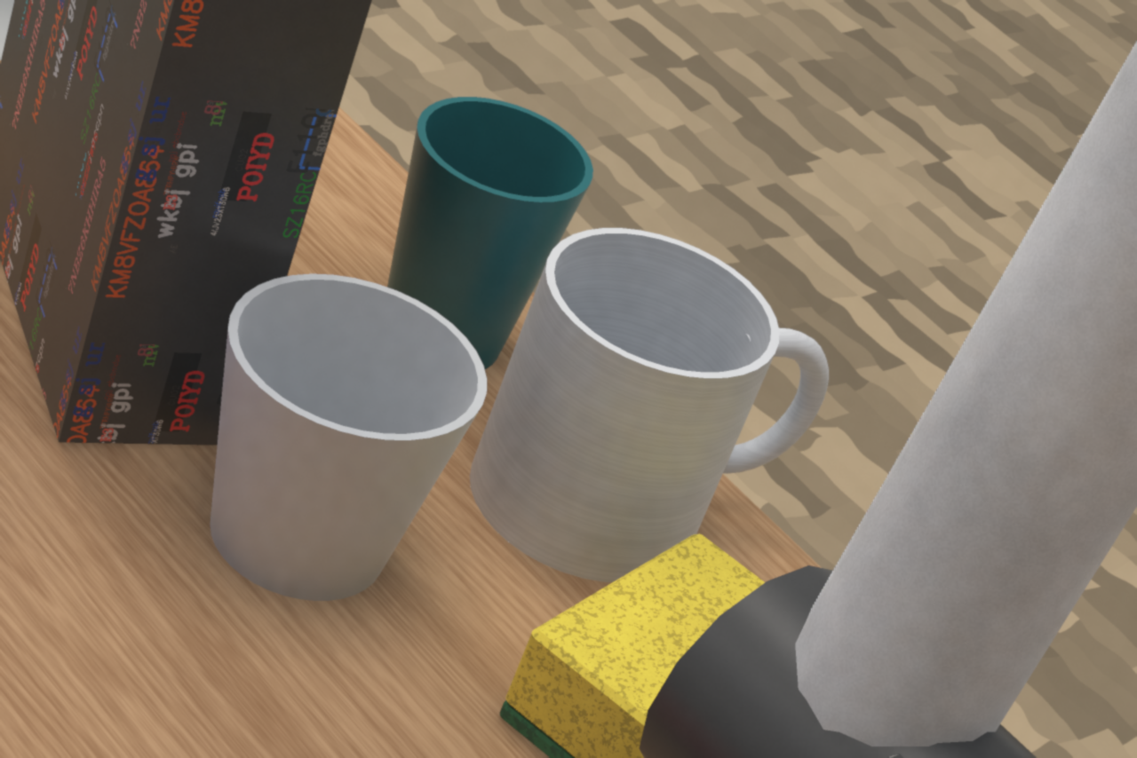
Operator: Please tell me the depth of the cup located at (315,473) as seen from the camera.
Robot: Its depth is about 0.88m.
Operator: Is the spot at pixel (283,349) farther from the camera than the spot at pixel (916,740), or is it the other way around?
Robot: The spot at pixel (283,349) is deeper.
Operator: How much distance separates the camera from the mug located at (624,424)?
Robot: That's 0.93m.
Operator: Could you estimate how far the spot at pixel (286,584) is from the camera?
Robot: That's 0.91m.
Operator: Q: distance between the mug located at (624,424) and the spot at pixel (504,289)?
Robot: That's roughly 0.11m.
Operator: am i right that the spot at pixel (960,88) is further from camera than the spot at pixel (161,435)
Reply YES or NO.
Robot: YES
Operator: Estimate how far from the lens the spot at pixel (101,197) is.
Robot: I'd say 0.91m.
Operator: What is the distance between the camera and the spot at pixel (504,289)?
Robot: The camera is 1.02m from the spot at pixel (504,289).
